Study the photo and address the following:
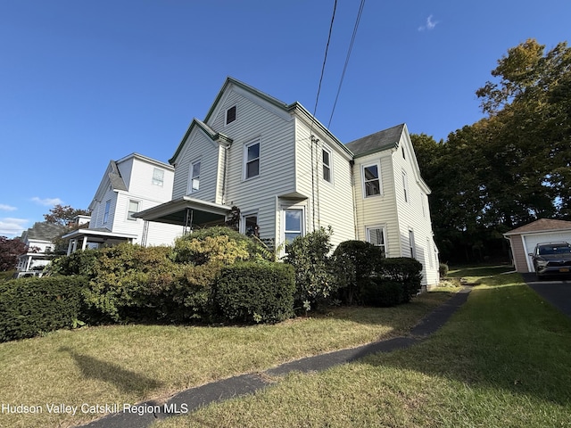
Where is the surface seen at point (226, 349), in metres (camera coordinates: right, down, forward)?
(-0.99, 2.28, 4.44)

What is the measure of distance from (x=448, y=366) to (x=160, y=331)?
532cm

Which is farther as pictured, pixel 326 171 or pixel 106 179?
pixel 106 179

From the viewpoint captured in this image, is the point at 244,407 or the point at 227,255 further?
the point at 227,255

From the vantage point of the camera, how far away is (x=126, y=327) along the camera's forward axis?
6094 mm

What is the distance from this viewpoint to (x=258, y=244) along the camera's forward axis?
30.5ft

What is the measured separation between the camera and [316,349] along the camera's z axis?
4.49 metres

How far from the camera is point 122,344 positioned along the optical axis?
15.9 ft

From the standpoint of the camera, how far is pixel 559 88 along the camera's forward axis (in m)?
14.9

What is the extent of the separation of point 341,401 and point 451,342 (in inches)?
120

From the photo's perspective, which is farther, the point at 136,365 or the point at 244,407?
the point at 136,365

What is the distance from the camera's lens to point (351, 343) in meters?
4.82

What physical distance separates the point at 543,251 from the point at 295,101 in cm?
1646

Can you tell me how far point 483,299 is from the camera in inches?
400

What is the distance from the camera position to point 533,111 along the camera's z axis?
21562mm

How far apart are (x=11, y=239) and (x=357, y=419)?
3526cm

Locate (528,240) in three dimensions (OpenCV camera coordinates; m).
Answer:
(18.20, 1.97, 19.88)

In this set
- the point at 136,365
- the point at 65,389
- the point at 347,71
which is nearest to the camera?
the point at 65,389

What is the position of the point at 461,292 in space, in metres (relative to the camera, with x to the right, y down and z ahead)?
(8.99, 3.98, 13.54)

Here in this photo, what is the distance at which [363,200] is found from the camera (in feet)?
43.3

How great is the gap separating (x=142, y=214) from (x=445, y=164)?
35.0m

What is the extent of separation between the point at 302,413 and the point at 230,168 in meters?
10.6

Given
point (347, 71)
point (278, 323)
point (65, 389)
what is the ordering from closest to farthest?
point (65, 389) → point (278, 323) → point (347, 71)
